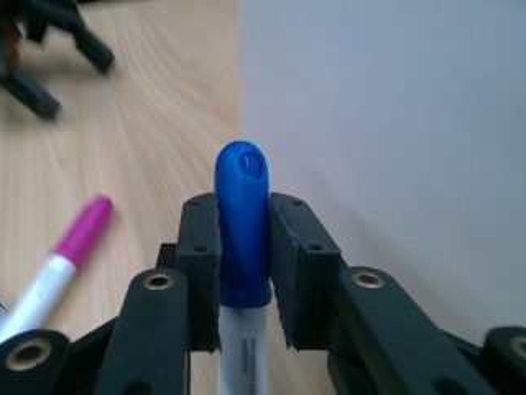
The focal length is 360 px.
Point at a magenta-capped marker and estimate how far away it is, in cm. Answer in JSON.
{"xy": [76, 242], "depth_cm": 18.6}
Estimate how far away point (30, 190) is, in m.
0.237
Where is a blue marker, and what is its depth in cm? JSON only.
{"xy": [240, 178], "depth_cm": 10.1}
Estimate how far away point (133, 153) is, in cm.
25.9
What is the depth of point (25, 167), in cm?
25.3
